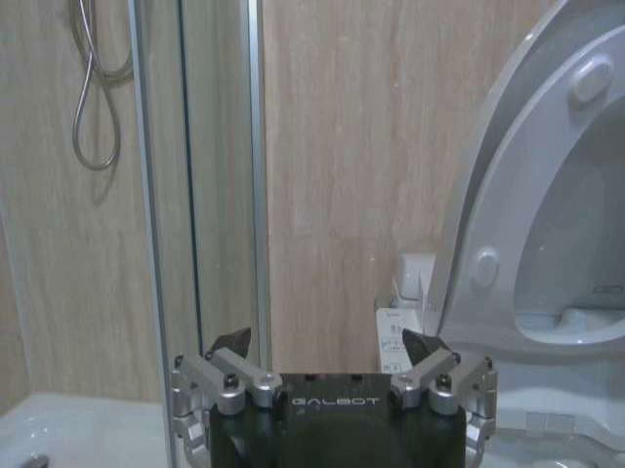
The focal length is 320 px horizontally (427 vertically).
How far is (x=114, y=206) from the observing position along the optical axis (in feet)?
3.211

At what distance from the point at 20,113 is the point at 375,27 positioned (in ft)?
3.587

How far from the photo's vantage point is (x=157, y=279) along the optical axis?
491mm

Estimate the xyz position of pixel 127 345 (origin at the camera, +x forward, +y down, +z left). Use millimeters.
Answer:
(1030, 266, 615)

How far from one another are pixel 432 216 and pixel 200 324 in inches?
26.56

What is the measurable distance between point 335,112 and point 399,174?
0.752ft

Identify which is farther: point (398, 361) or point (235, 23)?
point (235, 23)

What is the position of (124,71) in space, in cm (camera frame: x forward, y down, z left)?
(91.7, -36.2, 55.6)

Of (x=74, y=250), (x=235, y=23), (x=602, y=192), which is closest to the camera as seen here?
(x=602, y=192)

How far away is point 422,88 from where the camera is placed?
876 mm

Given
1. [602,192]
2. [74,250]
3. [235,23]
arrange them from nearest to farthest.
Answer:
1. [602,192]
2. [235,23]
3. [74,250]

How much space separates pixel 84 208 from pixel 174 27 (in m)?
0.703

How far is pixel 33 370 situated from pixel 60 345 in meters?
0.129

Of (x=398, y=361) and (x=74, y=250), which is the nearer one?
(x=398, y=361)

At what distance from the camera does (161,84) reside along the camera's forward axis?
1.688 feet

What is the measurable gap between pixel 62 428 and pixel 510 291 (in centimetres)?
128.1

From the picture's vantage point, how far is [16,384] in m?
1.061

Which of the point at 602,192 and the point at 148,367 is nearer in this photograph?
the point at 602,192

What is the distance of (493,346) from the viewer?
564 millimetres

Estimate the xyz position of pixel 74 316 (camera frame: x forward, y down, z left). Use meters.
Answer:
(1.038, 0.196, 0.794)

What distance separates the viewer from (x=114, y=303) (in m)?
1.017

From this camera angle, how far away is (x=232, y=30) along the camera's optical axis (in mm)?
856

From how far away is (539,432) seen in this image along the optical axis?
0.525 meters
